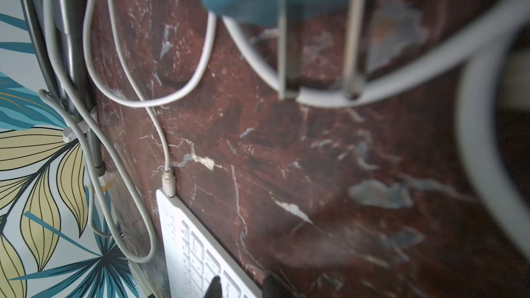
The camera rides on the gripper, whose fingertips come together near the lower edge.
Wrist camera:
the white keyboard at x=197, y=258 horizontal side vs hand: left
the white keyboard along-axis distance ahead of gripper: 3.7 cm
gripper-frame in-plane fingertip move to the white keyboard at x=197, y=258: 3.1 cm to the left / 2.5 cm down
